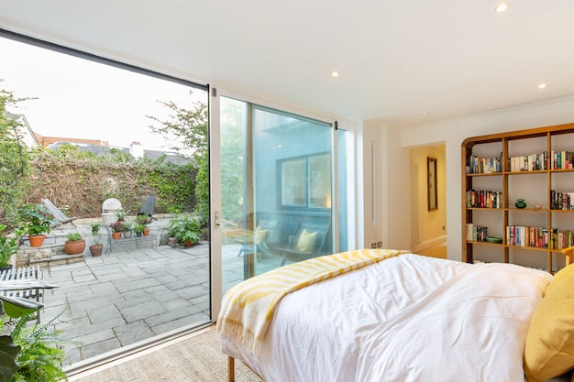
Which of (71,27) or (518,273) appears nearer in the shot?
(518,273)

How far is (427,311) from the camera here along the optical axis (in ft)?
4.08

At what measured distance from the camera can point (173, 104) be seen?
9.49ft

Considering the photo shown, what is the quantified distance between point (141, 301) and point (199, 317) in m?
0.54

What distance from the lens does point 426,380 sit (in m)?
0.87

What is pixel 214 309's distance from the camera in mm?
2876

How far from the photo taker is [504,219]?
3495mm

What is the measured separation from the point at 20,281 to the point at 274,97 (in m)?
2.83

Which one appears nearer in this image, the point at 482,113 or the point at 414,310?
the point at 414,310

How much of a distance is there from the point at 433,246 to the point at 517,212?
2481 mm

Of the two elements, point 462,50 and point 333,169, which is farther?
point 333,169

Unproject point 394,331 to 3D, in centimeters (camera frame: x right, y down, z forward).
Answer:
(45, 58, 114)

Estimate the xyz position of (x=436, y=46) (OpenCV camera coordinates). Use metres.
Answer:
(1.15, -1.10, 2.16)

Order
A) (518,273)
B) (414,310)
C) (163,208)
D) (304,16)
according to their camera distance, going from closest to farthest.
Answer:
(414,310) → (518,273) → (304,16) → (163,208)

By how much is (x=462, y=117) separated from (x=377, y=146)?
1.26 meters

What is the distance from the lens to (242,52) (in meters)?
2.43

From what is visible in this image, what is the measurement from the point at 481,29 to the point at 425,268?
66.9 inches

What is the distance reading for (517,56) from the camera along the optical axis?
223 centimetres

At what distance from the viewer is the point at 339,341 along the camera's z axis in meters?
1.18

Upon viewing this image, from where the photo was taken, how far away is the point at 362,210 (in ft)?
14.1

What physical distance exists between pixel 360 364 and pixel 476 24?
2.18m

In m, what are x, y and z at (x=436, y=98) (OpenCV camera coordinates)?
(1.76, -1.08, 3.28)

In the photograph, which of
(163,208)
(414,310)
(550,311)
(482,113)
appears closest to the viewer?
(550,311)
